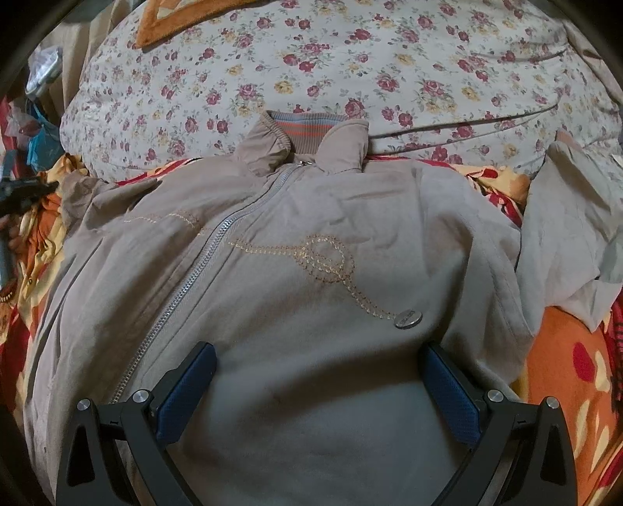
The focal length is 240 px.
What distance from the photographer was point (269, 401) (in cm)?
9.2

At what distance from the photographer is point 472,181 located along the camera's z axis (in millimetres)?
225

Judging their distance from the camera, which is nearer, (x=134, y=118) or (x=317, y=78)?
(x=317, y=78)

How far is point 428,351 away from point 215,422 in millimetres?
100

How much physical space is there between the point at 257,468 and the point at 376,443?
0.052m

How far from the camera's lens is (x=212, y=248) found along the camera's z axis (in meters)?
0.161

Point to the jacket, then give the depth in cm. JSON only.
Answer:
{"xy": [296, 280], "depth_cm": 13.3}

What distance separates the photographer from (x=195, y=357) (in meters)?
0.092

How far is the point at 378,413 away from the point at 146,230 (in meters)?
0.196

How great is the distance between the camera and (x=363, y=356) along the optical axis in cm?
10.1

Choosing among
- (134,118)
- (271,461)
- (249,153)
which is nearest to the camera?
(271,461)

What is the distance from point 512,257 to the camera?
0.096m

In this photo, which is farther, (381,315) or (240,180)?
(240,180)

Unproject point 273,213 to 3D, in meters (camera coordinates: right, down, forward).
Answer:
(-0.031, -0.049, 0.185)

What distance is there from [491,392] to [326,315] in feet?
0.280

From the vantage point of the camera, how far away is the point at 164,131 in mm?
311

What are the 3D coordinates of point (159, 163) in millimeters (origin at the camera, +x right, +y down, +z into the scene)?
(-287, -208, 345)

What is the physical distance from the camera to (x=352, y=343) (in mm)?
105
